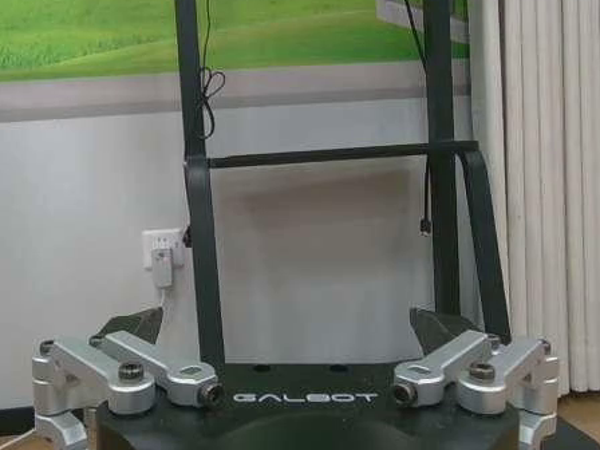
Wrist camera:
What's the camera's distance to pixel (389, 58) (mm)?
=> The estimated depth of pixel (389, 58) from the camera is 1191 mm.
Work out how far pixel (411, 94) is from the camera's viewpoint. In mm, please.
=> Seen from the camera, pixel (411, 94) lies at a depth of 1214 mm.
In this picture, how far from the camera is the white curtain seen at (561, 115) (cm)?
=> The camera is separated from the white curtain seen at (561, 115) by 113.5 cm.
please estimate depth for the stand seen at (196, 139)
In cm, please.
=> From where the picture was taken, the stand seen at (196, 139) is about 99.6 cm away.
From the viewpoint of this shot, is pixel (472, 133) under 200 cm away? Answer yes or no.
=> Yes
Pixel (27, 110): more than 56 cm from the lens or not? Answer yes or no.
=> Yes
